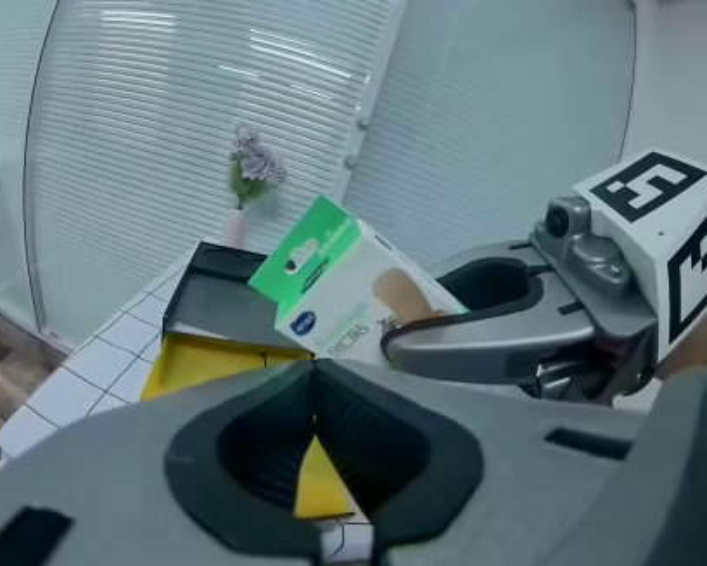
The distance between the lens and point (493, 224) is 80.9 cm.
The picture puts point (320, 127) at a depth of 59.3 cm.
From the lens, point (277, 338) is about 34.4 cm away.
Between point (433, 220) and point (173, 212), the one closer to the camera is point (173, 212).
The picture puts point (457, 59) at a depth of 56.3 cm.
